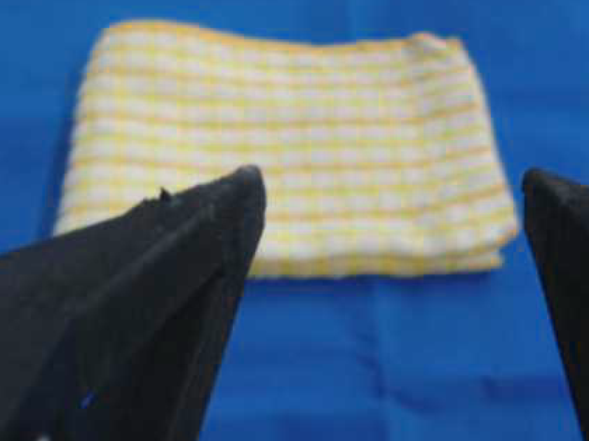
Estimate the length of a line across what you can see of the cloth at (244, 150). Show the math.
True size ≈ 18.3 cm
Endpoints: (73, 142), (500, 163)
Apparent size = √((500 - 73)² + (163 - 142)²) = 428 px
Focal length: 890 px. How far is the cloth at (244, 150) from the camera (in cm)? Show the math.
Depth = focal length × true size / apparent size = 890 × 18.3 / 428 = 38.1 cm
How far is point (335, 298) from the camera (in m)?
0.36
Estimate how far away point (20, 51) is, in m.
0.44
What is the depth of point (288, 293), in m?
0.36
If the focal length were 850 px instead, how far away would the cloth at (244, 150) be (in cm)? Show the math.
Depth = focal length × true size / apparent size = 850 × 18.3 / 428 = 36.3 cm
